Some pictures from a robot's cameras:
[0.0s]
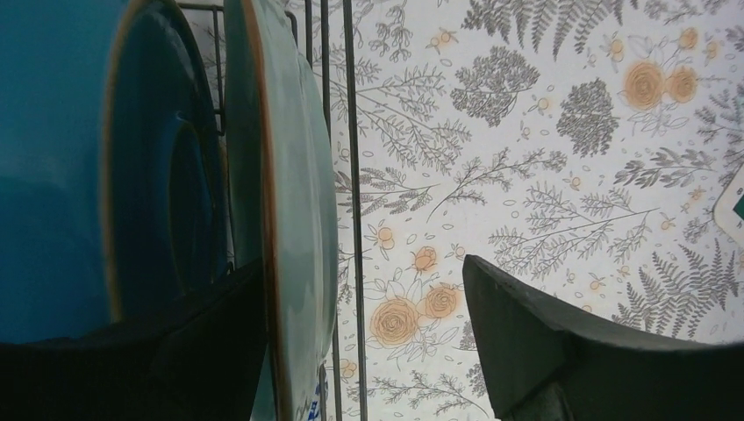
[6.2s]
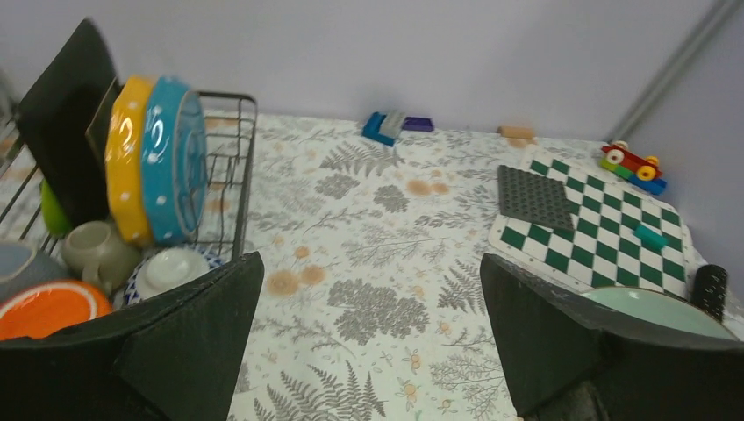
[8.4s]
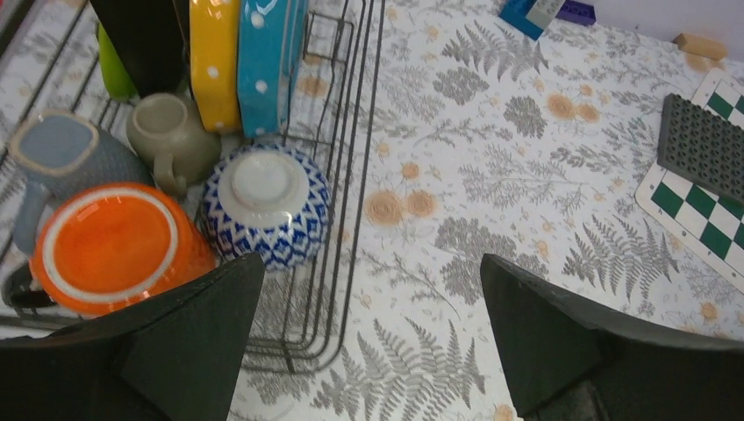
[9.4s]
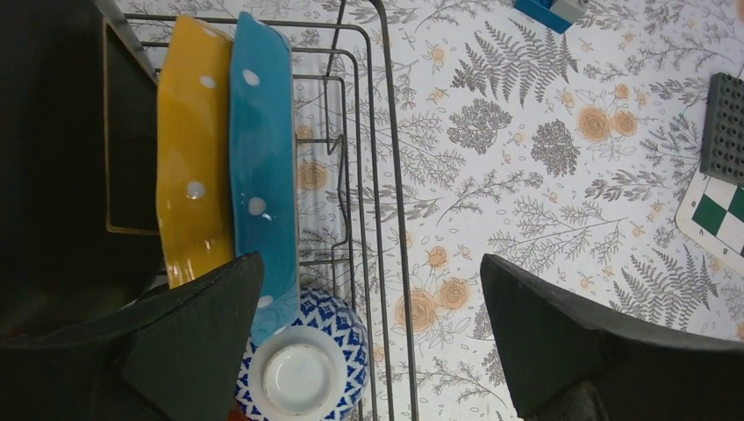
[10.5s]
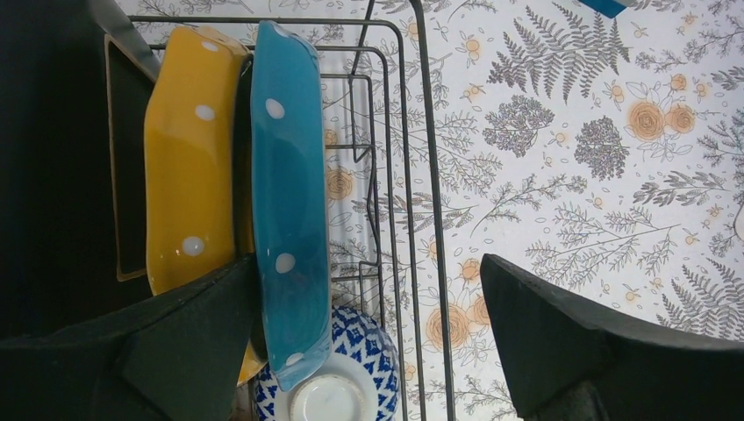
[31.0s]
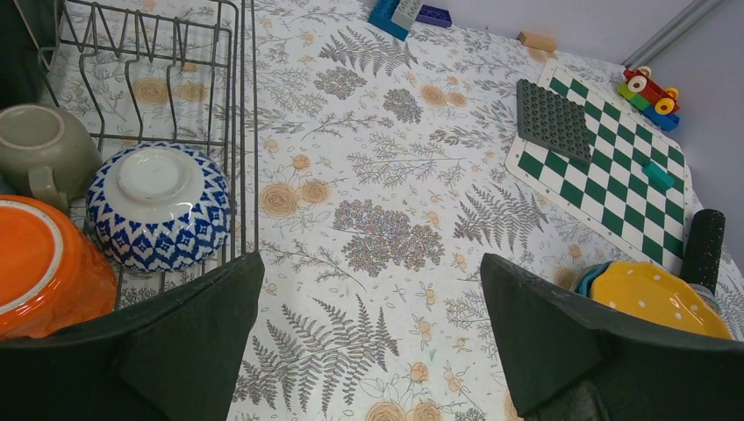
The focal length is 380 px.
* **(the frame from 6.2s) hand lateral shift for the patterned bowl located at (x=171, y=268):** 0.204 meters to the left
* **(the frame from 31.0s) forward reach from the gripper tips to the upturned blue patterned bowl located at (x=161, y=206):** 0.102 meters
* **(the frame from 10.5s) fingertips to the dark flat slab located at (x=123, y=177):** 0.111 meters
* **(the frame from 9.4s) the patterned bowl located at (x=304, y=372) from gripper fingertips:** 0.151 meters
